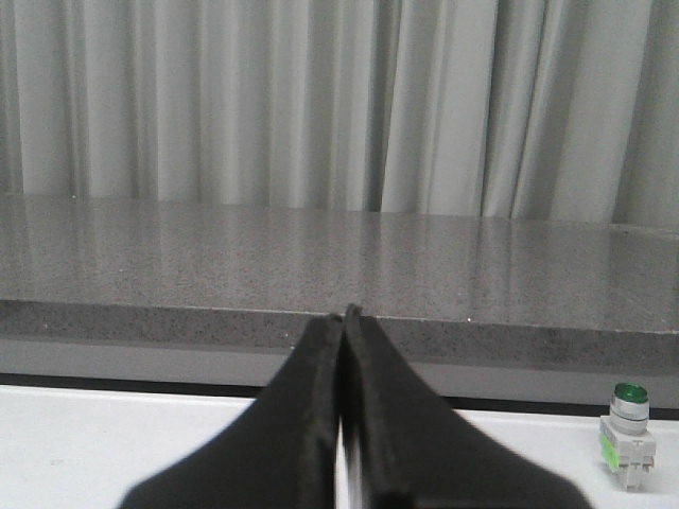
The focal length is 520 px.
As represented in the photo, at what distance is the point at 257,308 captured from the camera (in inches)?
21.06

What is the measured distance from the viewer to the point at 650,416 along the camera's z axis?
1.756 feet

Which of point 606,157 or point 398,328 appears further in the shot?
point 606,157

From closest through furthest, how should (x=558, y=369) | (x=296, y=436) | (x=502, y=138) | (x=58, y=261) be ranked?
(x=296, y=436) → (x=558, y=369) → (x=58, y=261) → (x=502, y=138)

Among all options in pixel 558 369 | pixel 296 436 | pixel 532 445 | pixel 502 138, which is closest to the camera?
pixel 296 436

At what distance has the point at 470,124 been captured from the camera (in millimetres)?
1088

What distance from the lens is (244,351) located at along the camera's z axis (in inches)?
21.33

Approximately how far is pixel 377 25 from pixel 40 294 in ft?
2.68

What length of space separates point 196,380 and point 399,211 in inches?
27.54

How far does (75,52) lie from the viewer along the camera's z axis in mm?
1129

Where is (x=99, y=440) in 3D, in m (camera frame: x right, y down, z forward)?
(-0.215, 0.187, 0.468)

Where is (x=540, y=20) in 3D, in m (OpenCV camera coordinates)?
(0.399, -0.420, 1.046)

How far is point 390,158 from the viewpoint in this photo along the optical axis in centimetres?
112.6

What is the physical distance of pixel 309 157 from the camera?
1.14m

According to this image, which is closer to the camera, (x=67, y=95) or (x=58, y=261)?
(x=58, y=261)

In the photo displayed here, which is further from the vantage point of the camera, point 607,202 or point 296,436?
point 607,202

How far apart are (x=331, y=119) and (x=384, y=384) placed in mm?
1098

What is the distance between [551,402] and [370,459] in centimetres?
54.3

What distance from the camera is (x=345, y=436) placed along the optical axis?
107 millimetres

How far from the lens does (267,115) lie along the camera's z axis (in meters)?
1.15

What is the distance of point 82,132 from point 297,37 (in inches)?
20.81

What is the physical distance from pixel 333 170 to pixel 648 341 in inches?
30.36

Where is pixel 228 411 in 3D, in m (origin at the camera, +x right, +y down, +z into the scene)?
(-0.112, 0.181, 0.523)
